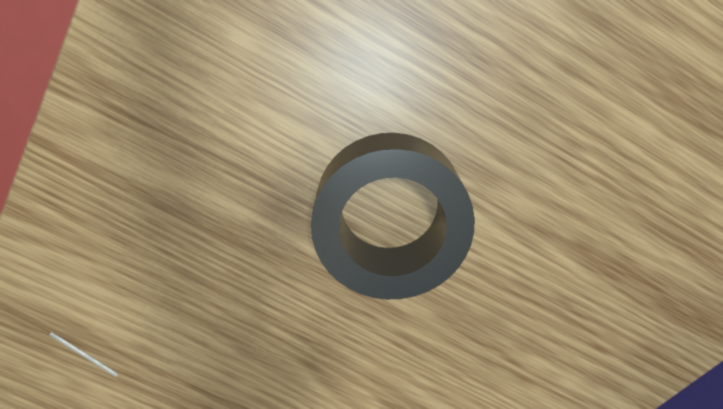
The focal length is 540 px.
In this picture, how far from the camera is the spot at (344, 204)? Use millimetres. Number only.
372
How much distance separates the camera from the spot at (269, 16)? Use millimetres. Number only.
373
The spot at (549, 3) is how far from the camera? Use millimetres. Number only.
370
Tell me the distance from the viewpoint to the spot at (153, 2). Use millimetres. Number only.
369
